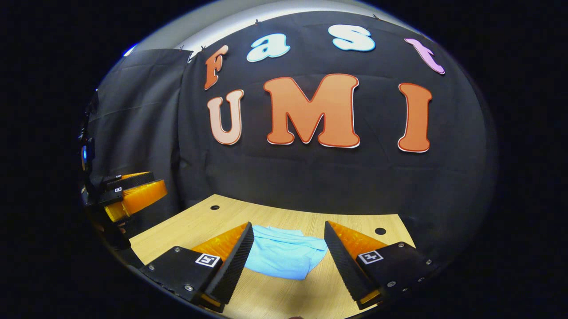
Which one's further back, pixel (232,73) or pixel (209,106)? pixel (209,106)
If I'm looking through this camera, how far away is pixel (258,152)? 603mm
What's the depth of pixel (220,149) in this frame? 686mm
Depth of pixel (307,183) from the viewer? 571mm
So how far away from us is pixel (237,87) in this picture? 542mm
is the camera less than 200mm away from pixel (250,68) nope
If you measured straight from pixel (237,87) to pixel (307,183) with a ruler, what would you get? 578mm
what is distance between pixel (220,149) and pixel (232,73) 456mm
